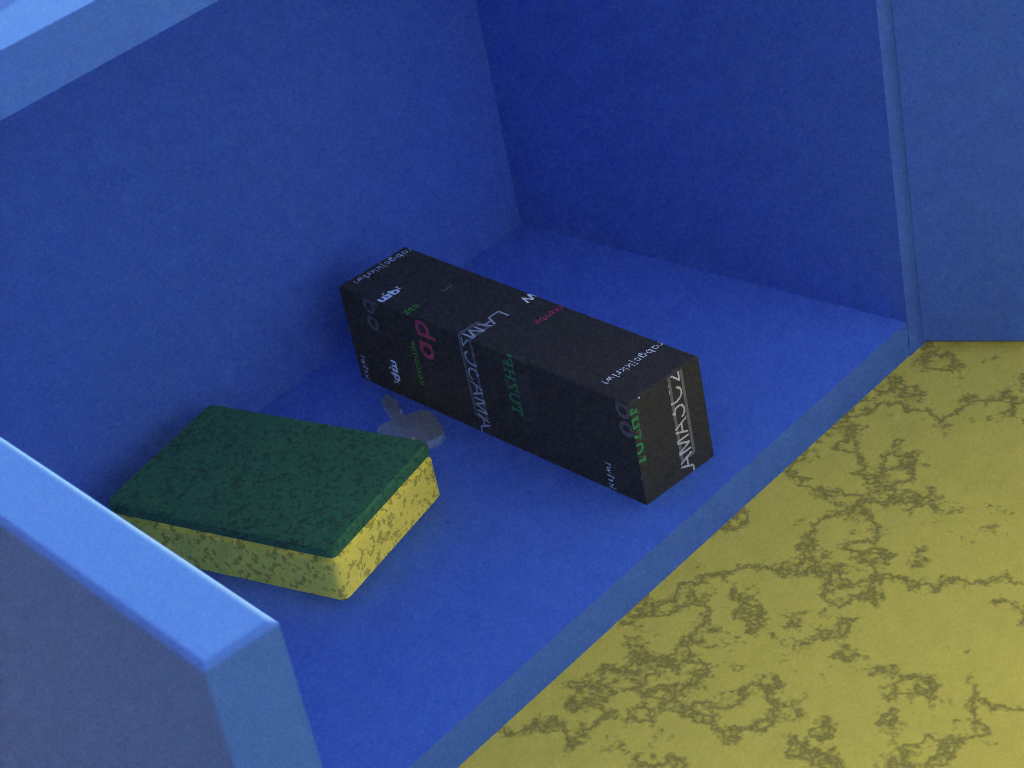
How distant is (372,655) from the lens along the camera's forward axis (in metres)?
0.797

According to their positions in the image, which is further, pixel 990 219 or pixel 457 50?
pixel 457 50

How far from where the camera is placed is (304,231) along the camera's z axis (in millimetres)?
951

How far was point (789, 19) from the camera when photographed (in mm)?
878

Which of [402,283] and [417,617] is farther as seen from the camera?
[402,283]

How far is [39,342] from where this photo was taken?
85.7cm

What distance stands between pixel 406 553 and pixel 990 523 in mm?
223

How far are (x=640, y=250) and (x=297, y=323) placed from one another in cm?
16.6

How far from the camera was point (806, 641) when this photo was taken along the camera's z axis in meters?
0.785

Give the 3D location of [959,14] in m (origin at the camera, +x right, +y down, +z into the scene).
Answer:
(0.174, -0.143, 0.846)

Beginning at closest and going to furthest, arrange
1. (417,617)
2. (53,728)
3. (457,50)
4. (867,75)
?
(53,728) → (417,617) → (867,75) → (457,50)

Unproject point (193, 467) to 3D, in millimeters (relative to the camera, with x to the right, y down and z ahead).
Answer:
(-128, 34, 875)

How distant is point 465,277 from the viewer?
3.030 ft

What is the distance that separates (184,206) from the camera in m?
0.896

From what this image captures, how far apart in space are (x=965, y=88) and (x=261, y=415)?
0.314 metres

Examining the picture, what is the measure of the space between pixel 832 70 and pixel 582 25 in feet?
0.433

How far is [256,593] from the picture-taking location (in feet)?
2.762
